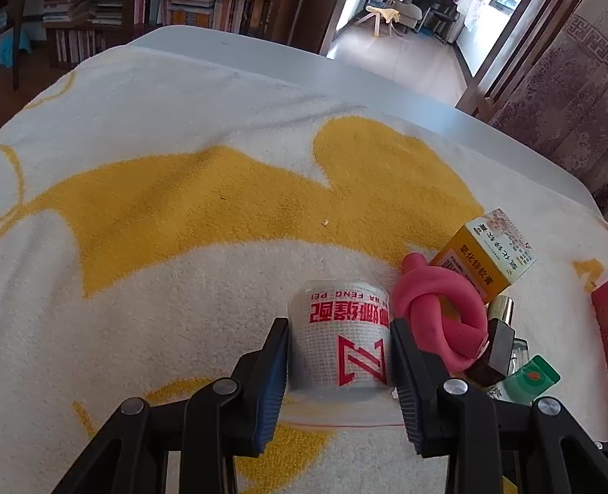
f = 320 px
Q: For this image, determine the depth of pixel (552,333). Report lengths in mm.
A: roughly 185 mm
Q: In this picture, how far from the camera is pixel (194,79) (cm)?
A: roughly 26.8 cm
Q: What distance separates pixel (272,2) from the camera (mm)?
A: roughly 946 mm
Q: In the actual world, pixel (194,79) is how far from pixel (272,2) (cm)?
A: roughly 102.1 cm
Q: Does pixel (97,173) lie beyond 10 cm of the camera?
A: yes
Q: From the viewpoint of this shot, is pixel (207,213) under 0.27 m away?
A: yes
